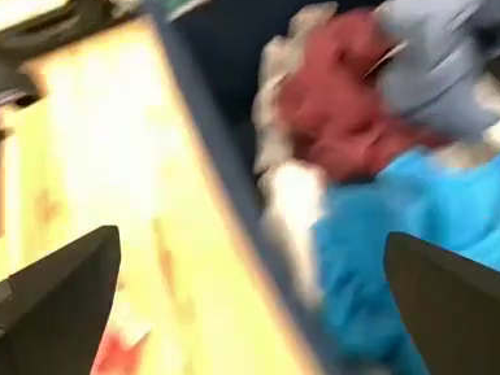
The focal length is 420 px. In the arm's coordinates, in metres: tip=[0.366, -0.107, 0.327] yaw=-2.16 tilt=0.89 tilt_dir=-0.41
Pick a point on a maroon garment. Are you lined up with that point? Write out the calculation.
Maroon garment: pixel (350, 139)
Where the gripper would land if it went straight down: (304, 364)
Gap right in the image ≈ 0.049 m
Gap up in the image ≈ 0.126 m
Image right, in the arm's axes = (cos(yaw), sin(yaw)) = (cos(-2.16), sin(-2.16)) = (-0.556, -0.831)
Image up, in the arm's axes = (-sin(yaw), cos(yaw)) = (0.831, -0.556)
Move = gap right × image right + gap up × image up = 0.049 × (-0.556, -0.831) + 0.126 × (0.831, -0.556) = (0.077, -0.111) m
New position = tip + move = (0.366, -0.107) + (0.077, -0.111) = (0.443, -0.218) m
Length of the move = √(0.077² + (-0.111)²) = 0.135 m
Lined up (within 0.02 m)? 0.135 ≥ 0.02, so no
